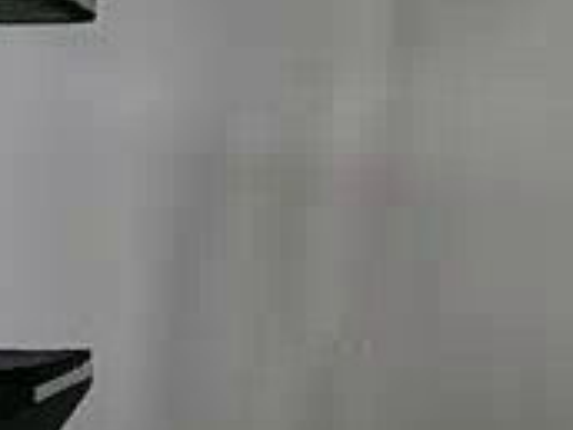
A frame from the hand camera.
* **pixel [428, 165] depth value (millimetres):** 264
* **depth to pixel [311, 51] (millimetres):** 262
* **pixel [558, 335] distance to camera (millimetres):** 267
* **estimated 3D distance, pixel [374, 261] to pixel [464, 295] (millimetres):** 37
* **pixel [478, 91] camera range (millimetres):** 264
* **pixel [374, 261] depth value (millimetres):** 264
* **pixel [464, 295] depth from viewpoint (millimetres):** 265
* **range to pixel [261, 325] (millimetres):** 263
